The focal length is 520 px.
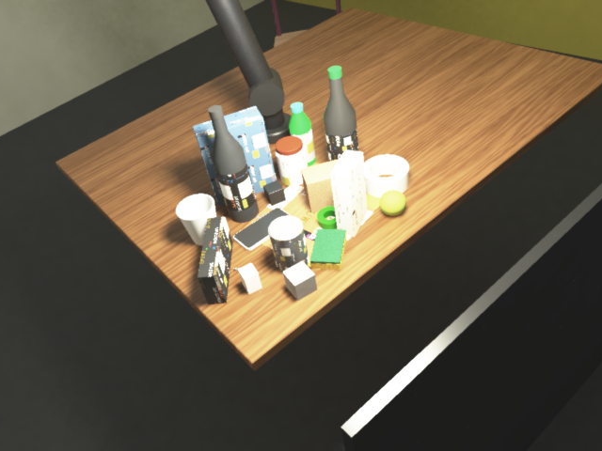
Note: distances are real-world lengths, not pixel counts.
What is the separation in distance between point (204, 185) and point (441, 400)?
838 millimetres

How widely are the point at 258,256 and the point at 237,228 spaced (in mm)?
119

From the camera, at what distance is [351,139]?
1.249m

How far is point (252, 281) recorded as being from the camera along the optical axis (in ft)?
3.583

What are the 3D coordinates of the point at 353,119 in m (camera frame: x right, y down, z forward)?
(0.121, -0.246, 1.223)

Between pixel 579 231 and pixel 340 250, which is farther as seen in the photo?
pixel 340 250

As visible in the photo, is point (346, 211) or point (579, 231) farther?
point (346, 211)

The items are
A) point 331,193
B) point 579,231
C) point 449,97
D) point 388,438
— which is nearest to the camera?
point 388,438

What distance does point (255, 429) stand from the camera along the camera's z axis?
6.096 ft

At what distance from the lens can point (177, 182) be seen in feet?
4.768

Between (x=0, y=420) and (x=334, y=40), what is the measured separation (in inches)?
78.59

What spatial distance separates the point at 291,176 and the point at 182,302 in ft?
4.069

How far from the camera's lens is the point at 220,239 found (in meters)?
1.120

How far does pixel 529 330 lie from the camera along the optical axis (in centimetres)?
105.1

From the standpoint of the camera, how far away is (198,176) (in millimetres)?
1462

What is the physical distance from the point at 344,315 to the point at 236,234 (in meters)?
1.053

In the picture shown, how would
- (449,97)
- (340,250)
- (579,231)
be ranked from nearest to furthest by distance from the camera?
(579,231) < (340,250) < (449,97)

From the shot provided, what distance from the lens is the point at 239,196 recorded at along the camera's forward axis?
1230 mm

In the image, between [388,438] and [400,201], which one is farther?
[400,201]

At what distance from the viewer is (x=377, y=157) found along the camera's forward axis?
1.323 metres

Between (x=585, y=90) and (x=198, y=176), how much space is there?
1100 mm

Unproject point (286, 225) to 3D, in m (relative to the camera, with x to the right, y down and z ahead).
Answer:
(-0.031, -0.001, 1.091)

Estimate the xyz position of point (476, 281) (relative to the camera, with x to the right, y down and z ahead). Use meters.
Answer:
(0.727, 0.233, 2.218)
